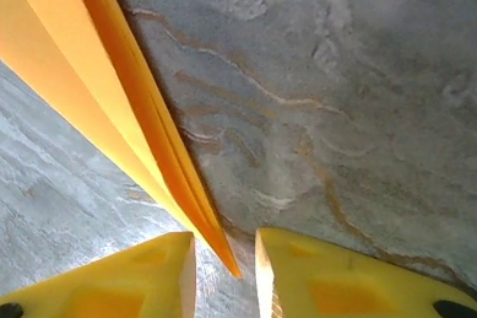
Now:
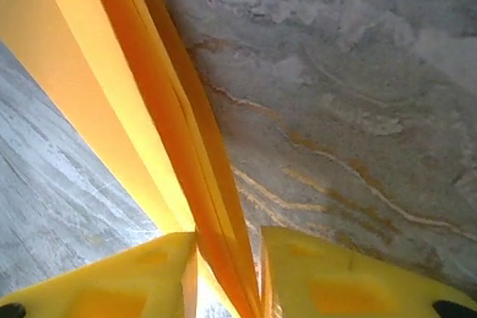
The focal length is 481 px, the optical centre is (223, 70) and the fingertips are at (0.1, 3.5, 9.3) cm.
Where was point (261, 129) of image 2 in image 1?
[154, 36]
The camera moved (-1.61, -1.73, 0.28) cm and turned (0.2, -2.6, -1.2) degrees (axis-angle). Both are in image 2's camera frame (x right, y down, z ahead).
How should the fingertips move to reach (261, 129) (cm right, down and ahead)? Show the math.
Match in image 1: (154, 36)
Lens distortion: small
Without the rotation = (154, 36) rotated by (-0.2, 2.6, 1.2) degrees = (177, 37)
Shift in y = 37 - 129 = -92 px
Pixels from centre = 37 - 70 = -33 px
Depth = (focal length · move down - pixels from centre · move ahead) / shift = (481 · (-1.73) - (-33) · 0.28) / (-92) = (-832.13 - (-9.24)) / (-92) = -822.89 / (-92) = 8.9 cm
Right of the camera = (x - centre x) · depth / focal length = (261 - 223) · 8.9 / 481 = 0.7 cm
Down from the camera = (y - centre y) · depth / focal length = (129 - 70) · 8.9 / 481 = 1.1 cm
From the fingertips = (right, down, depth) - fingertips = (0.7, 1.1, 8.9) - (0.1, 3.5, 9.3) = (0.6, -2.4, -0.4) cm
Would closing now pinch that exact spot? no
